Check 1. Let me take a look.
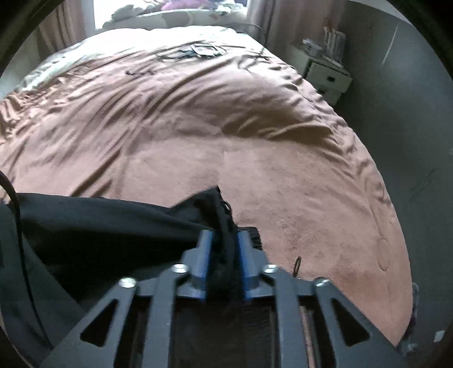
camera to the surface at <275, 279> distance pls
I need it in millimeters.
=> 71 mm
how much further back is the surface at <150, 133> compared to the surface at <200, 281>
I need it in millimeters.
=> 162 mm
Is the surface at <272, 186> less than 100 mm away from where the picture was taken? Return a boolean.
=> false
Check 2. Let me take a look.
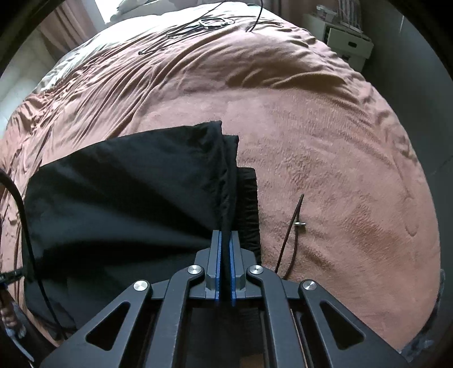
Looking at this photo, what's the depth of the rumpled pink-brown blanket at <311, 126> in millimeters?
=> 205 mm
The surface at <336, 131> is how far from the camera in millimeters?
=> 201 mm
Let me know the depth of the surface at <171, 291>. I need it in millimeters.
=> 66 mm
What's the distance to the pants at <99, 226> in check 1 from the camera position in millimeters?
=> 107 mm
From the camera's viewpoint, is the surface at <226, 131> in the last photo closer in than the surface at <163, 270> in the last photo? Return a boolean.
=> false
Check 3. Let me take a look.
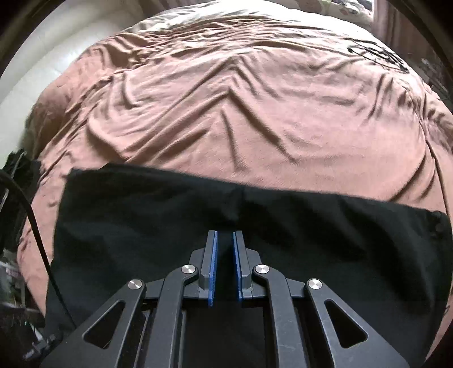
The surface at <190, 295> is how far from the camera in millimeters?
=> 65 mm
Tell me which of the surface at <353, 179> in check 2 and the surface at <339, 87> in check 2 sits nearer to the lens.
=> the surface at <353, 179> in check 2
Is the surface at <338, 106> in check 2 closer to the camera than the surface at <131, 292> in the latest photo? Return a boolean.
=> false
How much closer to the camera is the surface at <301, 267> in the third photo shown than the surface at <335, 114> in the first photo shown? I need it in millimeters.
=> 238 mm
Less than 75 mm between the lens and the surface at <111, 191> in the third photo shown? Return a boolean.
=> false
